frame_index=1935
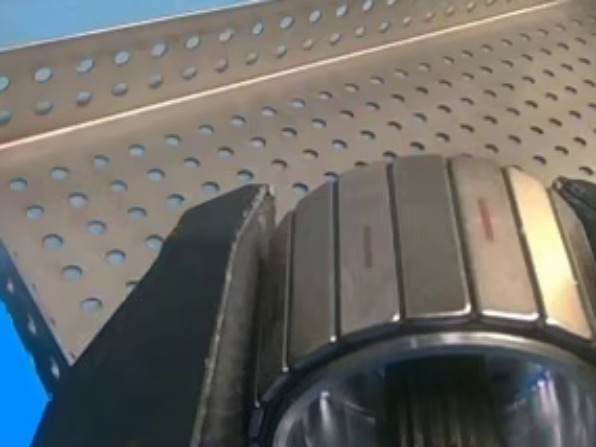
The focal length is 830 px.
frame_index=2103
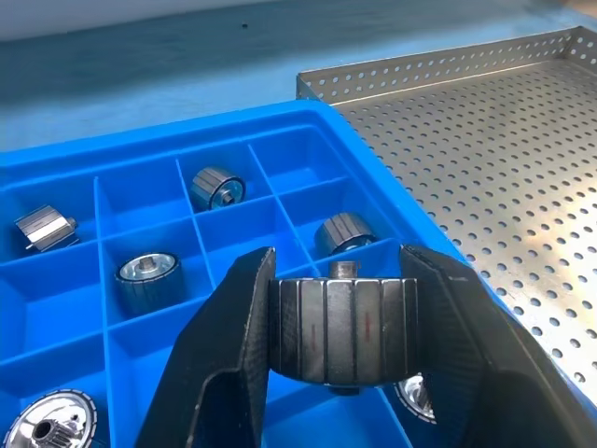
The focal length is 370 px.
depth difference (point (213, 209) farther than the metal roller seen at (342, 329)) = 16.7 cm.
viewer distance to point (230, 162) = 25.9 cm.
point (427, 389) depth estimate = 7.7 cm.
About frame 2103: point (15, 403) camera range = 16.2 cm.
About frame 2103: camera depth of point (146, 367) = 17.8 cm.
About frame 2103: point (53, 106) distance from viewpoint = 35.7 cm.
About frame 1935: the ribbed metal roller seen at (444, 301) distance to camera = 7.1 cm.
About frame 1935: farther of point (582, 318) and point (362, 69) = Point (362, 69).
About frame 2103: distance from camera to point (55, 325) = 19.5 cm.
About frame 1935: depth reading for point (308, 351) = 7.4 cm.
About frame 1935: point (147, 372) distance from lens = 6.9 cm.
